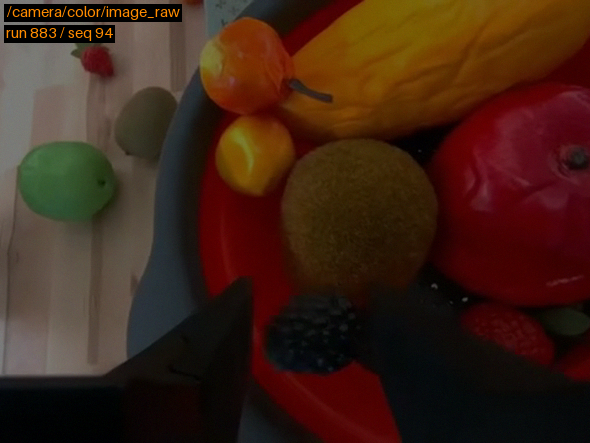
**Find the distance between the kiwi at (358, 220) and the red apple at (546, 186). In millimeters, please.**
Approximately 55 mm.

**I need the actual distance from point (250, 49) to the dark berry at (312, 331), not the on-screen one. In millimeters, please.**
Approximately 91 mm.

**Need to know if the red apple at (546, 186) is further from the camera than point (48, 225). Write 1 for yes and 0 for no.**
0

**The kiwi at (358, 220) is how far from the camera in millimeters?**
Approximately 125 mm.

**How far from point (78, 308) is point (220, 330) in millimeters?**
Approximately 358 mm.

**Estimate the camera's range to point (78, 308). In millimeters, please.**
Approximately 367 mm.

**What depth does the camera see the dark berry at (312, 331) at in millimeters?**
Approximately 100 mm.

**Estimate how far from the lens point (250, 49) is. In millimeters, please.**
Approximately 130 mm.

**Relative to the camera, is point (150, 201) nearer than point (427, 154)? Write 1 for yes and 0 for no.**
0

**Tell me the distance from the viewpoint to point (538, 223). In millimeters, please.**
Approximately 120 mm.

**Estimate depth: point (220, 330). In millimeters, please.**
Approximately 73 mm.

